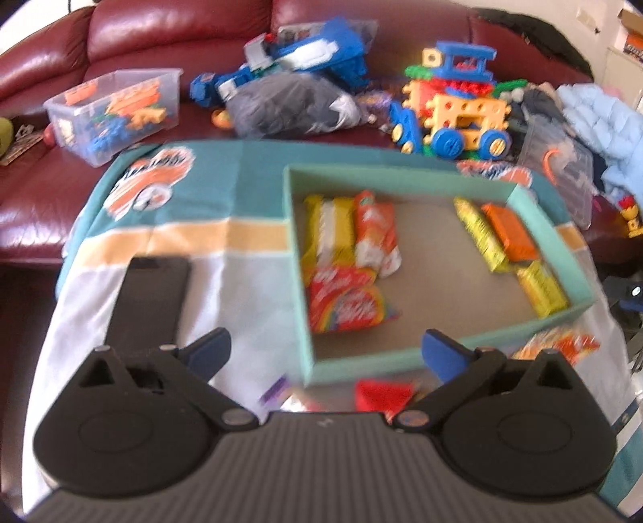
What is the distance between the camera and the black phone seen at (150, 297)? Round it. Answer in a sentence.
The black phone seen at (150, 297) lies at roughly 26 centimetres from the camera.
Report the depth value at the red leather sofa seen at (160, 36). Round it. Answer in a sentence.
The red leather sofa seen at (160, 36) lies at roughly 67 centimetres from the camera.
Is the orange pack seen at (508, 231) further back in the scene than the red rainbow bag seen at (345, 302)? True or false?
true
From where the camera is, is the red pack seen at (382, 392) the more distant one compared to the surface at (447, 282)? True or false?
false
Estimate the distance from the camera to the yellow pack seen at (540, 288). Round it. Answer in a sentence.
As far as I can tell, the yellow pack seen at (540, 288) is 31 centimetres from the camera.
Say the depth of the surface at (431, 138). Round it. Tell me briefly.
The surface at (431, 138) sits 55 centimetres from the camera.
